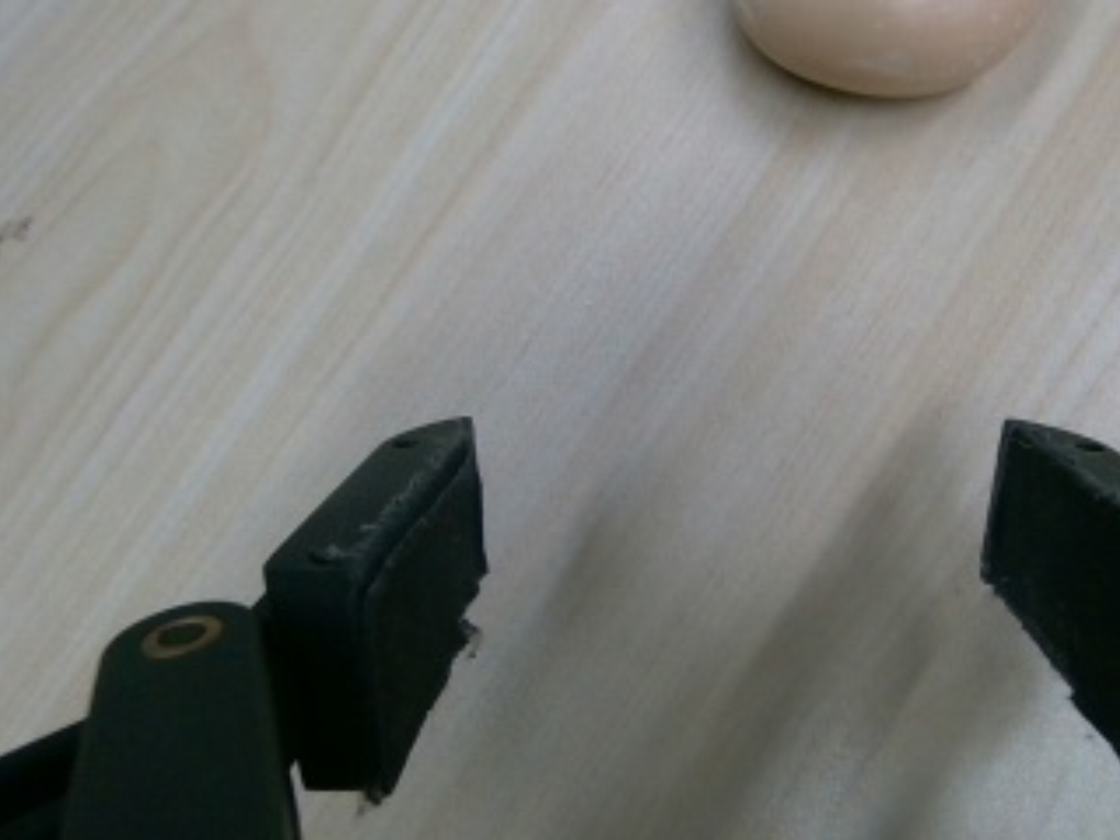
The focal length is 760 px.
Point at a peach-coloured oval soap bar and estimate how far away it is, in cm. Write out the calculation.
Pixel: (876, 47)
Endpoints: (761, 49), (1009, 49)
Size in pixels = 1009 - 761 = 248 px
True size ~ 3.9 cm
Depth = focal length * true size / size in pixels = 760 * 3.9 / 248 = 12.0 cm
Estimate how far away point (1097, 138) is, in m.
0.129
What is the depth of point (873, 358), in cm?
12.7
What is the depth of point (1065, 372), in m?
0.123
